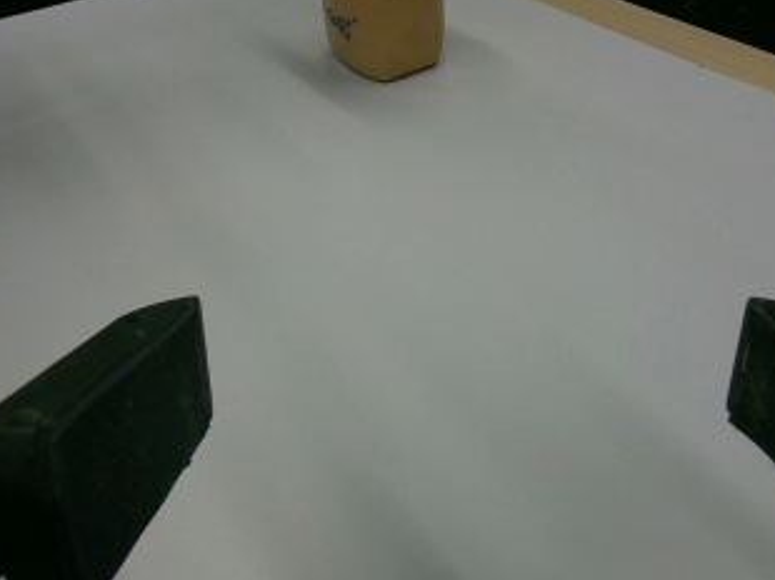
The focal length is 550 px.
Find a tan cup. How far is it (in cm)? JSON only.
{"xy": [383, 16], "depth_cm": 31.9}
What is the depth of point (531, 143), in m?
0.300
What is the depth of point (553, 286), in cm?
22.9
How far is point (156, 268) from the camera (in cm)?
24.2
